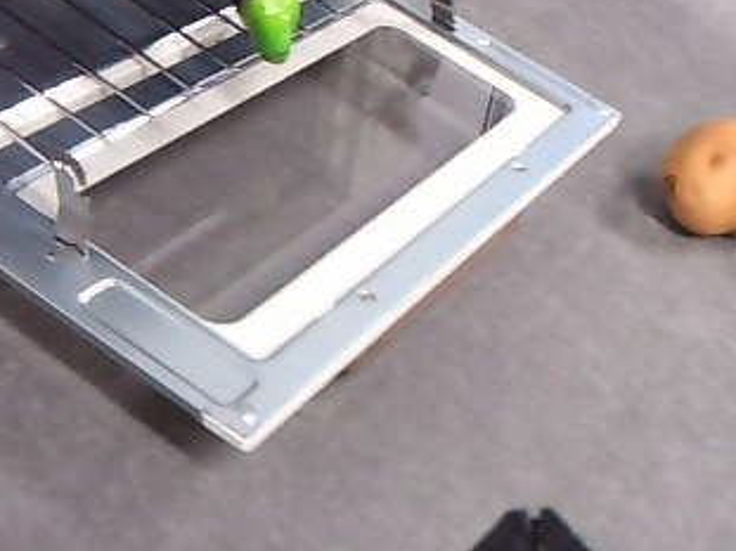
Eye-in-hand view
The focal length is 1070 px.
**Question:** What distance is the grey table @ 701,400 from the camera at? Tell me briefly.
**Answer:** The grey table @ 701,400 appears at a camera distance of 49.0 cm.

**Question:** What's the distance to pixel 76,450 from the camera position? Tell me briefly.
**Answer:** Seen from the camera, pixel 76,450 lies at a depth of 41.5 cm.

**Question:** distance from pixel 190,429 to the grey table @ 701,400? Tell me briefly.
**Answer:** The vector from pixel 190,429 to the grey table @ 701,400 has a length of 23.3 cm.

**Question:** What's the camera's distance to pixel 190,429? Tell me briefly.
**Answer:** From where the picture was taken, pixel 190,429 is about 42.9 cm away.

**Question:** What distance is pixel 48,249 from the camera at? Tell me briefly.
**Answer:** The distance from the camera to pixel 48,249 is 41.8 cm.

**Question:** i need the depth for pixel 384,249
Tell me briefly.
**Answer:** Pixel 384,249 has a depth from the camera of 45.3 cm.

